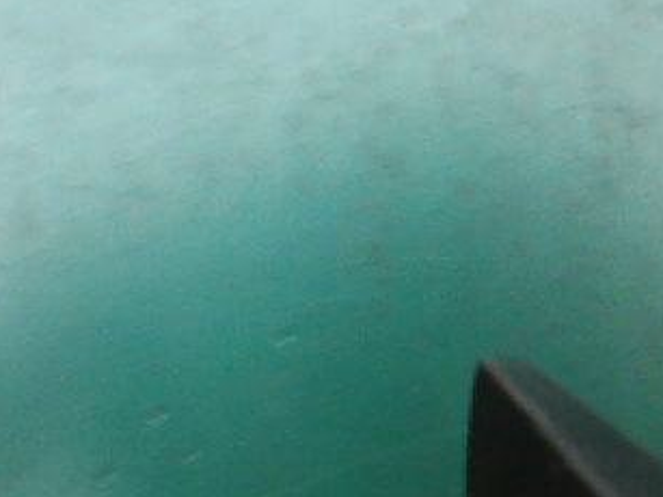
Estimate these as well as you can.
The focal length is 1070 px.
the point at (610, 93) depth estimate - 0.292m.
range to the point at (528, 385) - 0.114m.
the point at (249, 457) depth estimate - 0.227m.
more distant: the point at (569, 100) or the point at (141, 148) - The point at (569, 100).
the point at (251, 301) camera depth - 0.230m.
